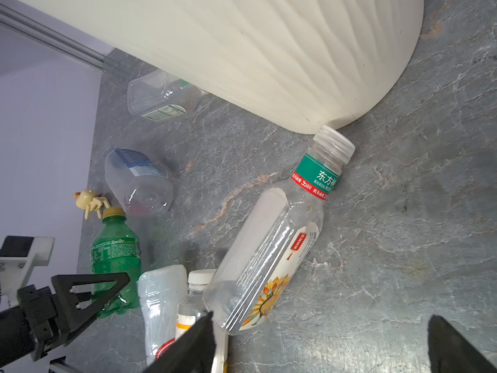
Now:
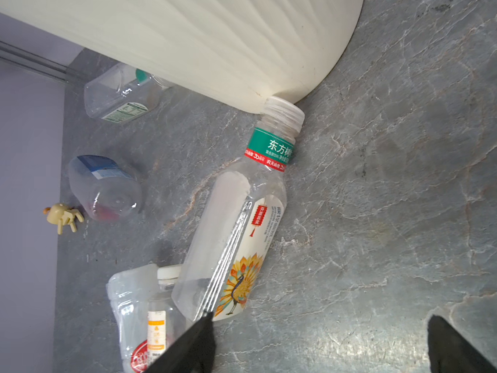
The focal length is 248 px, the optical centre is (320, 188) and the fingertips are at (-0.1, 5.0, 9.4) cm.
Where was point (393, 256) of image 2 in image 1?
[430, 295]
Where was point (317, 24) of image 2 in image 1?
[376, 63]
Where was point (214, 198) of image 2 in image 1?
[254, 218]
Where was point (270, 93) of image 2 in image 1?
[321, 121]
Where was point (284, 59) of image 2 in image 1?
[341, 92]
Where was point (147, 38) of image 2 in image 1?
[225, 70]
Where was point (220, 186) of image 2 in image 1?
[262, 206]
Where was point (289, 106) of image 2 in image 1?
[341, 139]
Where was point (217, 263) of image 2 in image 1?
[251, 279]
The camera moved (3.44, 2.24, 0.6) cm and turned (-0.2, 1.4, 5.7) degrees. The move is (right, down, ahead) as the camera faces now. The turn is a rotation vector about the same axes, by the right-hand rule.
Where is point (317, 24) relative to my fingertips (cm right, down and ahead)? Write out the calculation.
Match in image 1: (376, 63)
Lens distortion: small
Corrected for the turn = (376, 63) rotated by (0.2, -1.4, -5.7) degrees = (357, 58)
Disparity in x = 357 - 317 = 40 px
Pixels from centre = 357 - 320 = 37 px
Depth = (focal length × move right - pixels from centre × move ahead) / disparity = (248 × 3.44 - 37 × 0.6) / 40 = (853.12 - 22.2) / 40 = 830.92 / 40 = 20.8 cm
Right of the camera ≈ -0.3 cm
Down from the camera ≈ -12.9 cm
From the fingertips = (right, down, depth) - fingertips = (-0.3, -12.9, 20.8) - (-0.1, 5.0, 9.4) = (-0.2, -17.9, 11.4) cm
Would the fingertips close on that exact spot? no
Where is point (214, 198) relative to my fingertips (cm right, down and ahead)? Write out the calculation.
Match in image 1: (254, 218)
Lens distortion: small
Corrected for the turn = (254, 218) rotated by (0.2, -1.4, -5.7) degrees = (251, 224)
Disparity in x = 251 - 214 = 37 px
Pixels from centre = 251 - 320 = -69 px
Depth = (focal length × move right - pixels from centre × move ahead) / disparity = (248 × 3.44 - (-69) × 0.6) / 37 = (853.12 - (-41.4)) / 37 = 894.52 / 37 = 24.2 cm
Right of the camera = (x - centre x) × depth / focal length = (214 - 320) × 24.2 / 248 = -10.3 cm
Down from the camera = (y - centre y) × depth / focal length = (198 - 188) × 24.2 / 248 = 1.0 cm
From the fingertips = (right, down, depth) - fingertips = (-10.3, 1.0, 24.2) - (-0.1, 5.0, 9.4) = (-10.2, -4.0, 14.8) cm
Would the fingertips close on that exact spot? no
